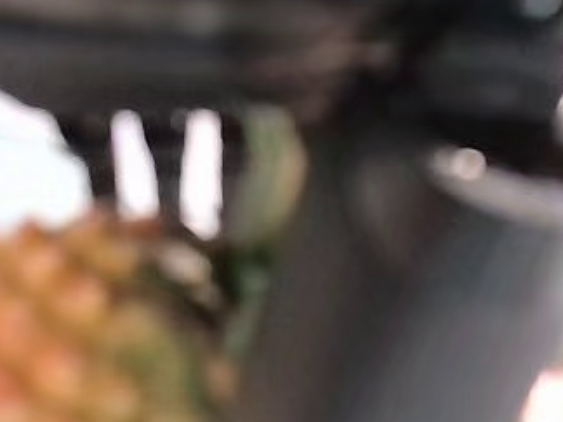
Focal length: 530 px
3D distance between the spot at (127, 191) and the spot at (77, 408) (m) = 0.126
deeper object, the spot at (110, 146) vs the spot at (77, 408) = spot at (110, 146)
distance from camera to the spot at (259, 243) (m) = 0.091
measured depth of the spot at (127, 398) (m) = 0.084
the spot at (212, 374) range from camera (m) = 0.087
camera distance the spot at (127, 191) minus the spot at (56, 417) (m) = 0.115
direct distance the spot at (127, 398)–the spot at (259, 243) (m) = 0.035
